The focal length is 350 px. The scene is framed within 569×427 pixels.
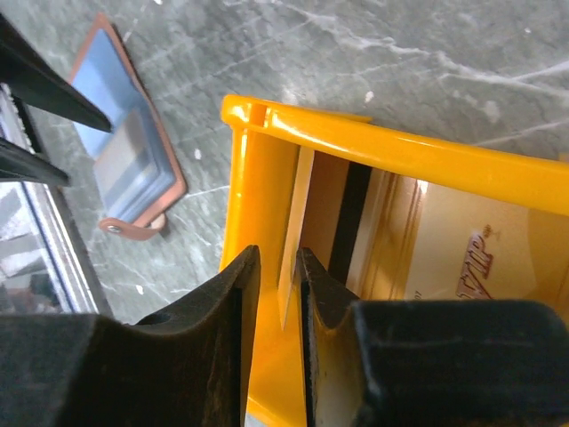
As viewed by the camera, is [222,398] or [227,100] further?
[227,100]

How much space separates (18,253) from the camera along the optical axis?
53.6 centimetres

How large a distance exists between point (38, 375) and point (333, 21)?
0.18m

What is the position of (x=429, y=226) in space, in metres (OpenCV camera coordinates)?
(0.060, 0.007, 0.150)

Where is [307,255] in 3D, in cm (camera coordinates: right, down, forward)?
(0.6, 1.7, 13.1)

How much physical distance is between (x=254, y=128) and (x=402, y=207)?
8.0 cm

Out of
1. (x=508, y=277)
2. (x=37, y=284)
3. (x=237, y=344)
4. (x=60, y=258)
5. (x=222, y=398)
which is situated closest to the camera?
(x=222, y=398)

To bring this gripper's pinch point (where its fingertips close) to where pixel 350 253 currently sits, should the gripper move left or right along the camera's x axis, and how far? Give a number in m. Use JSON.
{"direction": "right", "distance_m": 0.033}

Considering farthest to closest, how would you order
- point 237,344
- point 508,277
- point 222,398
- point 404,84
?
point 404,84
point 508,277
point 237,344
point 222,398

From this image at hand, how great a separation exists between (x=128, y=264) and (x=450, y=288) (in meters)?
0.29

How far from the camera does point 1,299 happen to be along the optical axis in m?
0.64

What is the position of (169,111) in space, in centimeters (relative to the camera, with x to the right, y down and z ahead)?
(-9.0, -7.4, 25.8)

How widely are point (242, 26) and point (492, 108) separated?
0.477 ft

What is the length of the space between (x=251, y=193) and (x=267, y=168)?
0.48 inches

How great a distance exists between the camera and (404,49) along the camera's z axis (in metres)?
0.16

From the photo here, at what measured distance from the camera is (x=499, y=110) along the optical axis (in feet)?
0.46

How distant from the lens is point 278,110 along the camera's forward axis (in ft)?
0.35

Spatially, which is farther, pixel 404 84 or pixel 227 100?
pixel 404 84

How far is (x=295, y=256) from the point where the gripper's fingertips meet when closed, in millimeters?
18

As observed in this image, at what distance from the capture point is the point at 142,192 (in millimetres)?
272

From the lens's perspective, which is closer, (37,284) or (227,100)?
(227,100)

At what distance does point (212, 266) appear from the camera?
0.26 meters

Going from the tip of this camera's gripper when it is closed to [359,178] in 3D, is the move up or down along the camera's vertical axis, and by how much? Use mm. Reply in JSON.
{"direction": "up", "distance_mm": 32}

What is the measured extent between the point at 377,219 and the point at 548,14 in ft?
0.33

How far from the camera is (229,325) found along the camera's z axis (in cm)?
9.3

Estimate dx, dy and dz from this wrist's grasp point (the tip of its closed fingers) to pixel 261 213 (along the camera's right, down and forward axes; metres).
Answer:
(-0.010, -0.016, 0.001)

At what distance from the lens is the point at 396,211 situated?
0.16 m
